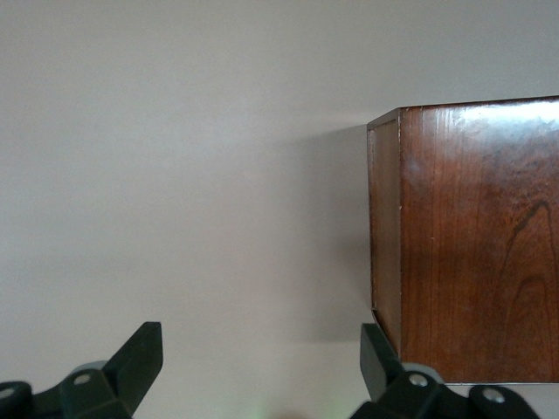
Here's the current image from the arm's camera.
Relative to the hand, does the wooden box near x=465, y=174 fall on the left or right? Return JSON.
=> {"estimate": "right"}
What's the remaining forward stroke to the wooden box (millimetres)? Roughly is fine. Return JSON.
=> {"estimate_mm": 223}
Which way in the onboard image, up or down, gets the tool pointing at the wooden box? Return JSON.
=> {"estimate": "up"}
